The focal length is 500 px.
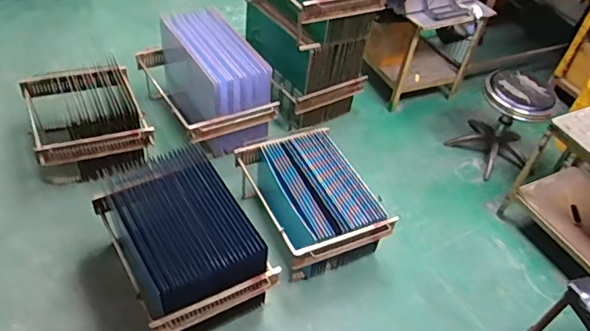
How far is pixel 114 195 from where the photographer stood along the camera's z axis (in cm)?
154.7

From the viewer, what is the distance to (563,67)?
2510 millimetres

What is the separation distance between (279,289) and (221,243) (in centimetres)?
37.6

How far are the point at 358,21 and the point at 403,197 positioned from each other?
0.78 metres

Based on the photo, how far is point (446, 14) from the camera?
7.460ft

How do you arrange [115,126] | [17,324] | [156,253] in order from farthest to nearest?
1. [115,126]
2. [17,324]
3. [156,253]

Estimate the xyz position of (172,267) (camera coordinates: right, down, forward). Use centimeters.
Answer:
(-33.6, 28.4, 136.6)

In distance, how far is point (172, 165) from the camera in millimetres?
1688

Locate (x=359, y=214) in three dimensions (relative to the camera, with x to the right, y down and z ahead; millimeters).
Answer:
(227, 172, 1730)

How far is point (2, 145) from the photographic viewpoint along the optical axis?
219.0 cm

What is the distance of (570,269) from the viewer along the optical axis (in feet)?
5.74

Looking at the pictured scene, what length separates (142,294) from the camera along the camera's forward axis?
1478mm

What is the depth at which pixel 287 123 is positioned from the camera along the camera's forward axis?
2.37 metres

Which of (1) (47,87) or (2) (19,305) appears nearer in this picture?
(2) (19,305)

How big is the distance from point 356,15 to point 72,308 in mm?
1552

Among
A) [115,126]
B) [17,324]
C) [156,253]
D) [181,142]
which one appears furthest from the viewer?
[181,142]

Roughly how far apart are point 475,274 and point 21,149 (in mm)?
1948

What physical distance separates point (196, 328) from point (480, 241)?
3.760 ft

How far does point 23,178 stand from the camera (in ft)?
6.86

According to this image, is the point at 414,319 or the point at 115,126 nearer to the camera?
the point at 414,319

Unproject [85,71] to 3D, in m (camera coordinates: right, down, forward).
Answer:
(-0.844, -0.373, 2.087)

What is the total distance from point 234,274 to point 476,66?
1910 mm

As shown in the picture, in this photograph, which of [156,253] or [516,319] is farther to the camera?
[516,319]
